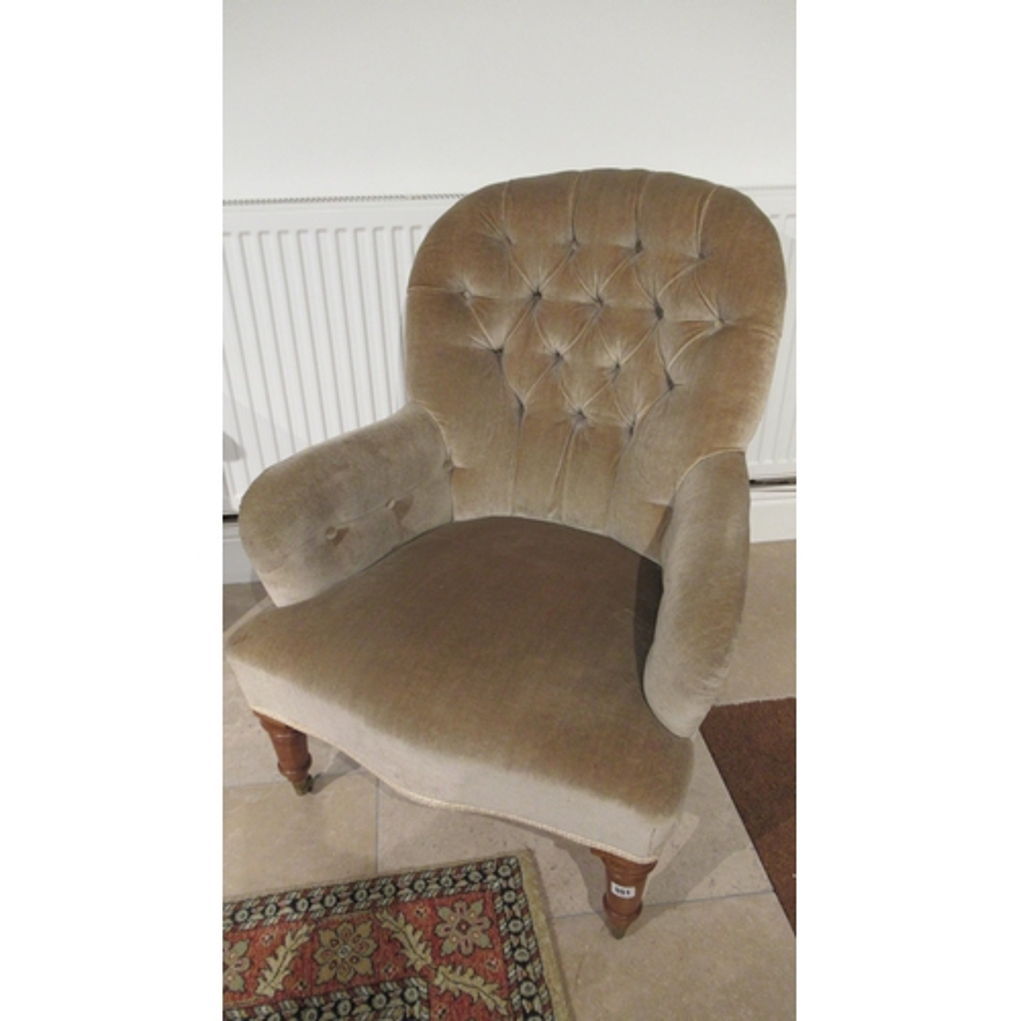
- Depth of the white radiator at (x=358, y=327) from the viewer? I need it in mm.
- 1779 millimetres or so.
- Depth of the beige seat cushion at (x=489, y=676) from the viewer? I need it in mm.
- 1176 millimetres or so.
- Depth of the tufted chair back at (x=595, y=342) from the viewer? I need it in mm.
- 1471 millimetres or so.
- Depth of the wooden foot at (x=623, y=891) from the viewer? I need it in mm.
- 1233 millimetres or so.
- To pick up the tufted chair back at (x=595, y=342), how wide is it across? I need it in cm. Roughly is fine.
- My estimate is 52 centimetres.
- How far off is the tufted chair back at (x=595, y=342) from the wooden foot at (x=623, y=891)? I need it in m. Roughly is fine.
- My estimate is 0.77 metres.
